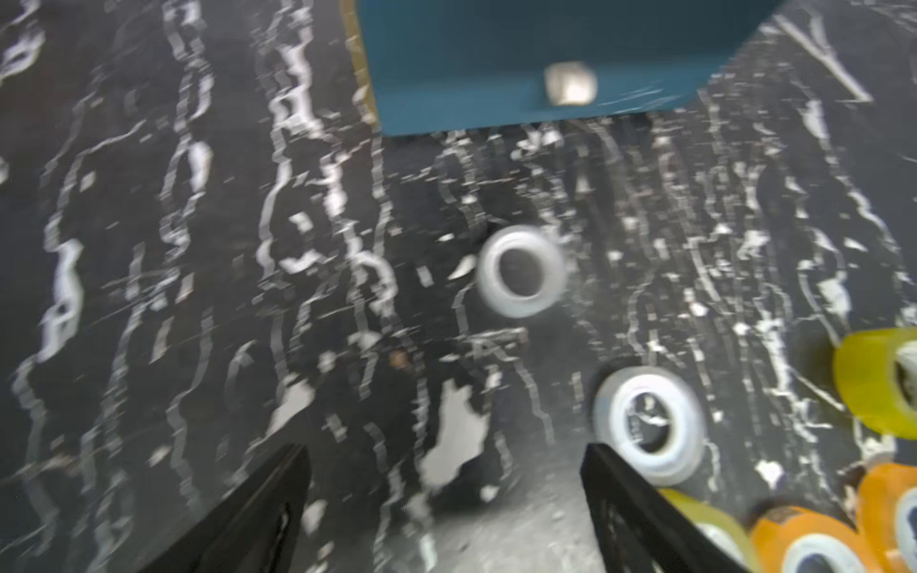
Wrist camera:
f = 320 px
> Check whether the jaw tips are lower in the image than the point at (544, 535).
No.
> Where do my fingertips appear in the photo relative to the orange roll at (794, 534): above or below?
In the photo, the fingertips are above the orange roll at (794, 534).
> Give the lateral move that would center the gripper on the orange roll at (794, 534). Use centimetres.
The TCP must translate sideways to align with the orange roll at (794, 534), by 15 centimetres right.
